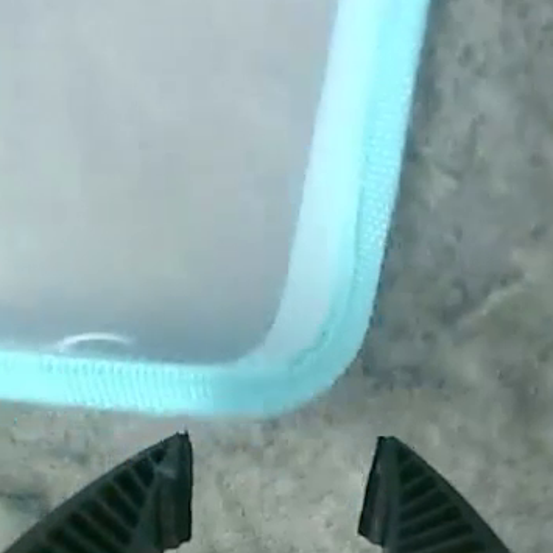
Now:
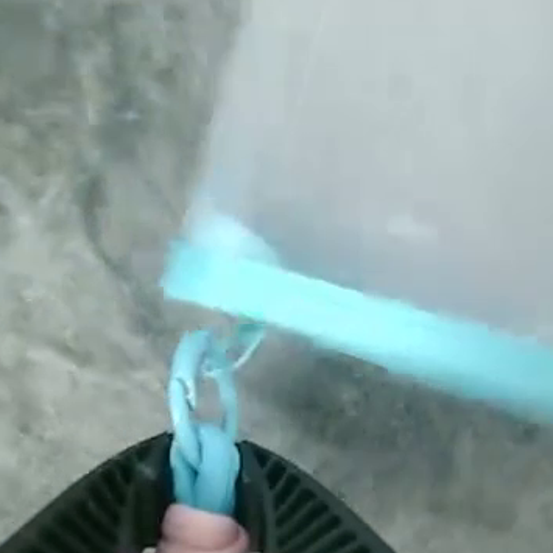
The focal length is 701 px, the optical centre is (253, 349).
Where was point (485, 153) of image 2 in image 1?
[132, 185]
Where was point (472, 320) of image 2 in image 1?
[184, 360]
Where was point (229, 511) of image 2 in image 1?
out of view
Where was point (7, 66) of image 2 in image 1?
out of view
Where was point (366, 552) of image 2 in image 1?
on the gripper
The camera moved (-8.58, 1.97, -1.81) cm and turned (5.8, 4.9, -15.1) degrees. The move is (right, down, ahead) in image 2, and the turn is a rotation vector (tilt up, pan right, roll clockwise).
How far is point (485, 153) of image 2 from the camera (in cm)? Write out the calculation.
Same point in image 1: (132, 185)
Lens distortion: small
Corrected for the turn = (132, 185) rotated by (-5.8, -4.9, 15.1) degrees = (111, 222)
Parallax in x = 111 - 485 = -374 px
Pixels from centre = 111 - 253 = -142 px
Depth = (focal length * move right - pixels from centre * move ahead) / parallax = (701 * (-8.58) - (-142) * (-1.81)) / (-374) = (-6014.58 - 257.02) / (-374) = -6271.6 / (-374) = 16.8 cm
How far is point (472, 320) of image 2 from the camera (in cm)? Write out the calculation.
Same point in image 1: (184, 360)
Lens distortion: small
Corrected for the turn = (184, 360) rotated by (-5.8, -4.9, 15.1) degrees = (113, 404)
Parallax in x = 113 - 472 = -359 px
Pixels from centre = 113 - 253 = -140 px
Depth = (focal length * move right - pixels from centre * move ahead) / parallax = (701 * (-8.58) - (-140) * (-1.81)) / (-359) = (-6014.58 - 253.4) / (-359) = -6267.98 / (-359) = 17.5 cm
